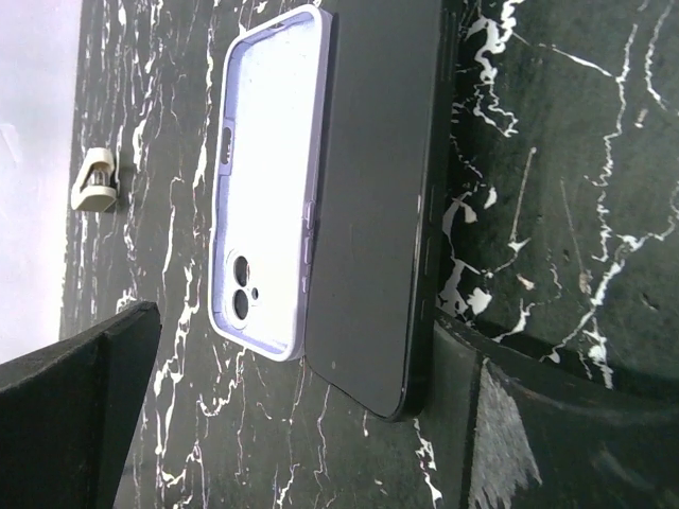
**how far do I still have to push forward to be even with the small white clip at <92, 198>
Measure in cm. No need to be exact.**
I'd say 23 cm.

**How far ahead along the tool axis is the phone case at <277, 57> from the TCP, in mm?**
Estimated 130 mm.

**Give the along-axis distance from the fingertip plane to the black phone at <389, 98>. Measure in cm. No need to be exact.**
The black phone at <389, 98> is 5 cm ahead.

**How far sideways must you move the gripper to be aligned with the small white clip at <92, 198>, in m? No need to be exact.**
Approximately 0.18 m left.

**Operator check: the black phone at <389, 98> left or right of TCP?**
Right, that's it.

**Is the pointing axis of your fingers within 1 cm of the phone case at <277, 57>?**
no

